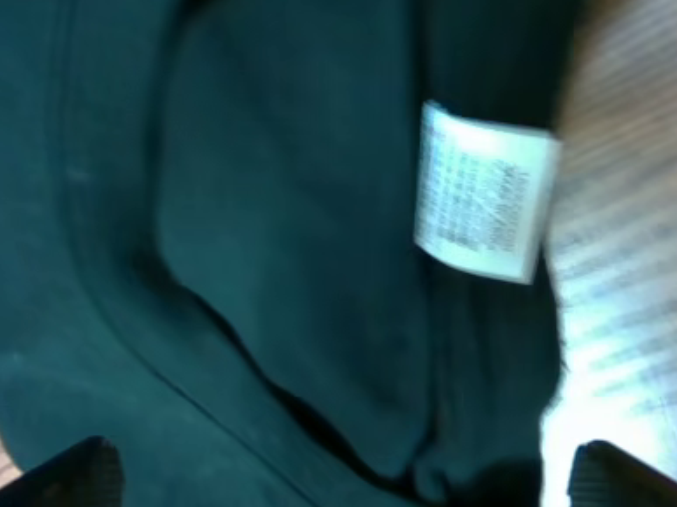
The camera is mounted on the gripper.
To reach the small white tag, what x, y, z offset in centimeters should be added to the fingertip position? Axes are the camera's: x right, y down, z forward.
3.6, -6.0, 5.0
